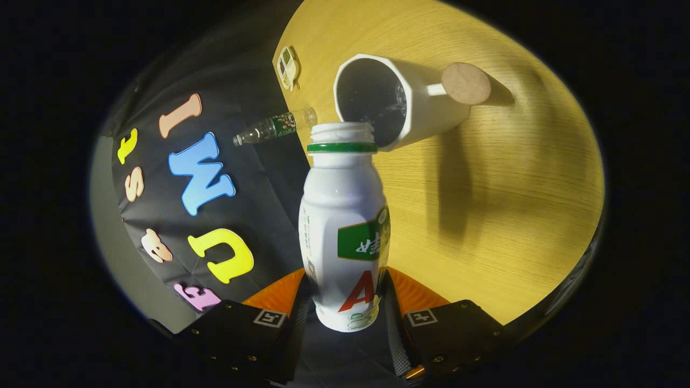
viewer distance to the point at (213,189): 0.59 meters
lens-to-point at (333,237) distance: 0.09 meters
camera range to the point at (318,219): 0.09 meters
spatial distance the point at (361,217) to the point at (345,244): 0.02 meters
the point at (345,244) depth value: 0.09 meters
